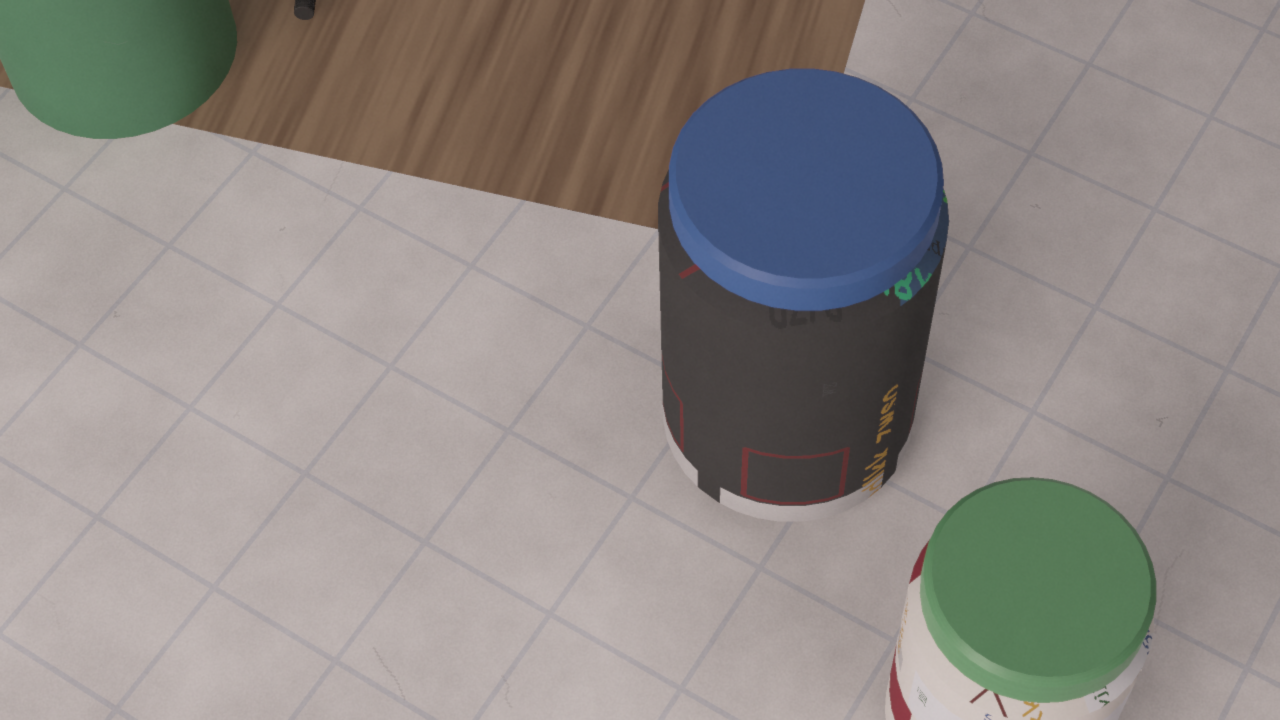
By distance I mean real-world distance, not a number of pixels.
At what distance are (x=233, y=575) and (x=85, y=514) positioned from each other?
5.7 centimetres

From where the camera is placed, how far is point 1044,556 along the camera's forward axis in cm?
54.9

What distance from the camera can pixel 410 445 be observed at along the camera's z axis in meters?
0.692

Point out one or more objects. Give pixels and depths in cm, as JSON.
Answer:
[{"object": "jar", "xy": [797, 290], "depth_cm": 55.7}]

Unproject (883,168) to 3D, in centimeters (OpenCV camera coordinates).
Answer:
(6.9, -5.4, 57.4)

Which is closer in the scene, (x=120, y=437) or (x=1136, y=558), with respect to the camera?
(x=1136, y=558)

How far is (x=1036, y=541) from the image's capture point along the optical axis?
21.72 inches

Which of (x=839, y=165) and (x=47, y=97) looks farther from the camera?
(x=47, y=97)

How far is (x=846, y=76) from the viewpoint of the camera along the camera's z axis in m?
0.592

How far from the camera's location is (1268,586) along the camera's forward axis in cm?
65.7

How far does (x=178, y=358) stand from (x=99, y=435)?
1.53 inches

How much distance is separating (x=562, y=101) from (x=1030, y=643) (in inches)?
12.56

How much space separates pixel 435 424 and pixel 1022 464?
0.200 metres

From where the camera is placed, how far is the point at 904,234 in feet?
1.844

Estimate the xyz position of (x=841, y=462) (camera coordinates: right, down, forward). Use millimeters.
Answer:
(63, 32, 637)

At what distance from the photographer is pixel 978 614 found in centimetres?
54.1

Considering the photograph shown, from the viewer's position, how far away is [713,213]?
567 millimetres

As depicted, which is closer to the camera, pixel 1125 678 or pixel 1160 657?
pixel 1125 678
